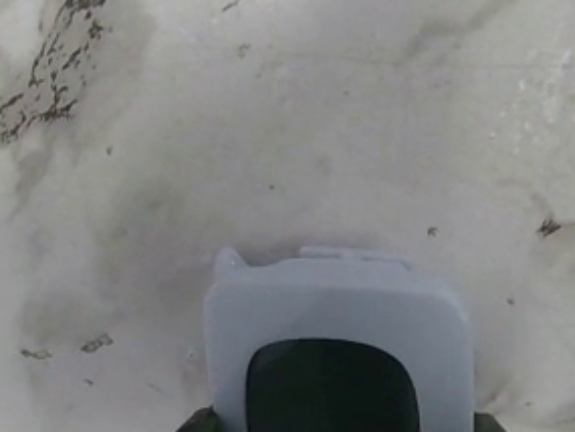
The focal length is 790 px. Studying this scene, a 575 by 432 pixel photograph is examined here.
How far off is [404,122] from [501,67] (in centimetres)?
1.8

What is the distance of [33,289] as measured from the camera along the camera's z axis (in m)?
0.152

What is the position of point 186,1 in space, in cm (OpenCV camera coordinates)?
(-1.5, -3.2, 13.0)

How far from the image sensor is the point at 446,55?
12.8cm

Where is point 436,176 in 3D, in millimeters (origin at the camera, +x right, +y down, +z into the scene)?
(26, -7, 135)

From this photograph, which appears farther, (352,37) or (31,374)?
(31,374)

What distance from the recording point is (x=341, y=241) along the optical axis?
0.142 m

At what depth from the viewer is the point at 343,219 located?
0.140 metres

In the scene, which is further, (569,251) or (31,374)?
(31,374)

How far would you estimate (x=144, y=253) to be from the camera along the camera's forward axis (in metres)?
0.147

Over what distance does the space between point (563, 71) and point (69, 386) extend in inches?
4.30

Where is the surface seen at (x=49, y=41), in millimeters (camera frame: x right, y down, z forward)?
(-37, -27, 135)

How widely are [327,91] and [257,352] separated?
0.145ft

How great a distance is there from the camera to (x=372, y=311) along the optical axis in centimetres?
12.3

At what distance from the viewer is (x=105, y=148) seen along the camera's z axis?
14.1 centimetres

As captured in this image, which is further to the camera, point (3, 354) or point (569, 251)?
point (3, 354)

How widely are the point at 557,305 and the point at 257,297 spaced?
56 mm

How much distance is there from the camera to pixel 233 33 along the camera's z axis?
5.16 inches

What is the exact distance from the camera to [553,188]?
13.4 centimetres

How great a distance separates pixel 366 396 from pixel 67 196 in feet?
0.205

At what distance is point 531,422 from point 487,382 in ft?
0.045
